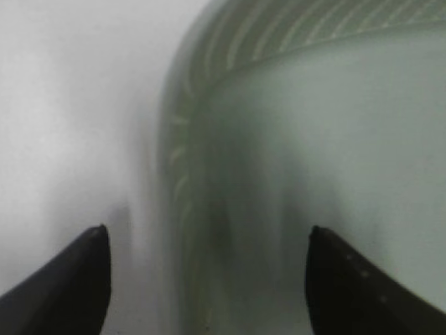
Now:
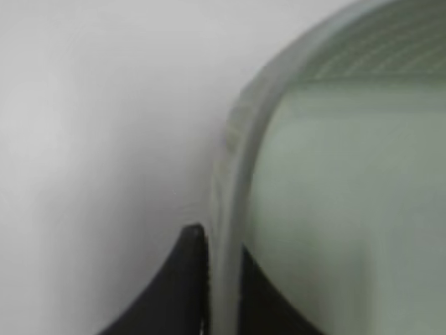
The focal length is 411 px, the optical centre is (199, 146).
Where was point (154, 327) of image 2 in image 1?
on the gripper
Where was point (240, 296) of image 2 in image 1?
on the gripper
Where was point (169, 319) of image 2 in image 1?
on the gripper
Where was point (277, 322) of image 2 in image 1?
on the gripper
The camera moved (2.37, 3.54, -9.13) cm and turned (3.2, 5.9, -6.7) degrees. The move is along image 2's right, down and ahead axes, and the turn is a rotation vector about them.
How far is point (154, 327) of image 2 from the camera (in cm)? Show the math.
Same point in image 1: it moves with the camera, so can't triangulate
Depth ≈ 7.1 cm
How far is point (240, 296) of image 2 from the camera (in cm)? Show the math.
Same point in image 1: it moves with the camera, so can't triangulate
Depth ≈ 8.2 cm
